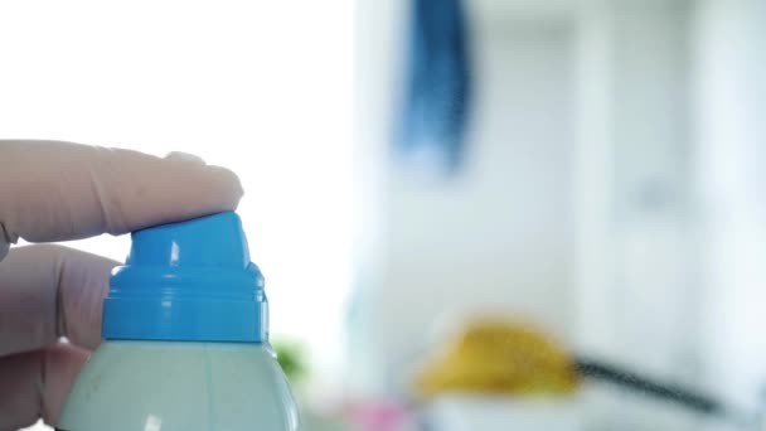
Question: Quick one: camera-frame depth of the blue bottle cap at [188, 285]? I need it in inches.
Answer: 11.6in

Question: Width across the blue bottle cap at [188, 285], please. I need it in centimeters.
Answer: 3.4cm

